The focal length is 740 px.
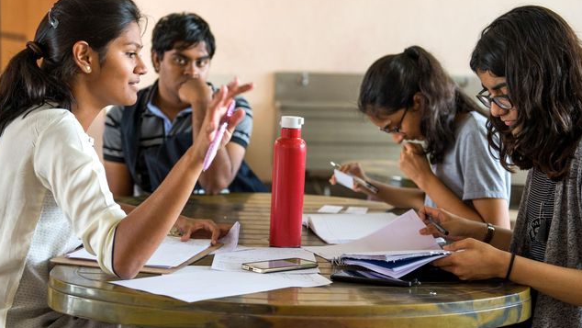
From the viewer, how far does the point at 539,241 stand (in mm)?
1446

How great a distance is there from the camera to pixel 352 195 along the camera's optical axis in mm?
4722

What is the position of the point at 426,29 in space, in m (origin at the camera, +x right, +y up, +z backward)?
(1.02, 1.01, -5.58)

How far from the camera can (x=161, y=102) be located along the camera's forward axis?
109 inches

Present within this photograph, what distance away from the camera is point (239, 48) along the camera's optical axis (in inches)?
217

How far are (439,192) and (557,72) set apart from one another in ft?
2.36

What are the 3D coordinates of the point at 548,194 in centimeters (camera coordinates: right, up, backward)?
(50, -6, -144)

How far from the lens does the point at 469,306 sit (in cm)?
113

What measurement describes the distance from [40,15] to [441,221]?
5.52 m

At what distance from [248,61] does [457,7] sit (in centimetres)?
162

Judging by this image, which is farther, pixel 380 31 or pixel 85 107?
pixel 380 31

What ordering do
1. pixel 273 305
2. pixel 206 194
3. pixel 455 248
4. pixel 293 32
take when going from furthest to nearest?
pixel 293 32 > pixel 206 194 > pixel 455 248 > pixel 273 305

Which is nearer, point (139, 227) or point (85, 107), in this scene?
point (139, 227)

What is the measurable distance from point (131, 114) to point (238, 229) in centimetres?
115

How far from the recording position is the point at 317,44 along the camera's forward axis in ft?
18.2

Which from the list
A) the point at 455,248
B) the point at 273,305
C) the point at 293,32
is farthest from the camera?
the point at 293,32

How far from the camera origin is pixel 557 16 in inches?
54.2

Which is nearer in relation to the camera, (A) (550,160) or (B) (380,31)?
(A) (550,160)

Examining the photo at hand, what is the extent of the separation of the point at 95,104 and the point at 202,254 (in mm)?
386

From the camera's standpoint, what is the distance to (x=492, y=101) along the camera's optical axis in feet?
4.75

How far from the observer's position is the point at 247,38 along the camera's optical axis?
5.50 m

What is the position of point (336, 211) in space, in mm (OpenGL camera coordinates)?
(128, -134, -2082)

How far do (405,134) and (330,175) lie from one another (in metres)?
3.42
